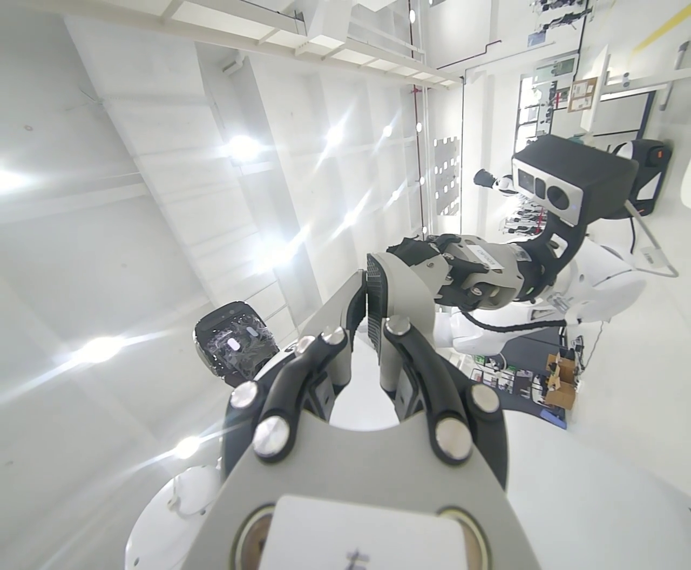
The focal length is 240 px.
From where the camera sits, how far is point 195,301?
414.8cm

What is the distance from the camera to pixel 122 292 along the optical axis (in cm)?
346.1

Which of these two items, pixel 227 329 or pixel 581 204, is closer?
pixel 581 204

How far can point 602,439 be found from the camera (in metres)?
2.429

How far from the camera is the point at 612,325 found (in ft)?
8.563

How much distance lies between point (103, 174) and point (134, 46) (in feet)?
5.207

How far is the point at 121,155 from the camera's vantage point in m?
3.142

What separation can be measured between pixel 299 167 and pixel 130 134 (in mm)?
2409

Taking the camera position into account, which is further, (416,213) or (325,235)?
(416,213)

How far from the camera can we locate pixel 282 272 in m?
5.221

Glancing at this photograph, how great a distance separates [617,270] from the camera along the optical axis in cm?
23.9

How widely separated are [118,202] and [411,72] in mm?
6415

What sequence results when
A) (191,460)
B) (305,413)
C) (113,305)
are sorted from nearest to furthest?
(305,413)
(113,305)
(191,460)

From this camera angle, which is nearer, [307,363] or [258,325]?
[307,363]

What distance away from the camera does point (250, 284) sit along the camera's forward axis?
457.0 cm

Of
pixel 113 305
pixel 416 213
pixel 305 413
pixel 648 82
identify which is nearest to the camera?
pixel 305 413

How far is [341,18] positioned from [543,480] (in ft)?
19.347

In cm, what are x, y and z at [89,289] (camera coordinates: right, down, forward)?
(-368.8, 30.1, 320.6)

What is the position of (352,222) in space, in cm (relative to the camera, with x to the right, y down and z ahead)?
(-32.9, -107.0, 590.8)

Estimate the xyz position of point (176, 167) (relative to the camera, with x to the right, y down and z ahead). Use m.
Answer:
(-2.725, -1.426, 3.451)

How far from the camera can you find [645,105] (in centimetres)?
229.1

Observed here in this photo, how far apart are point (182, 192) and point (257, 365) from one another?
4.100 meters

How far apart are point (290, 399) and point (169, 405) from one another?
537.0 cm
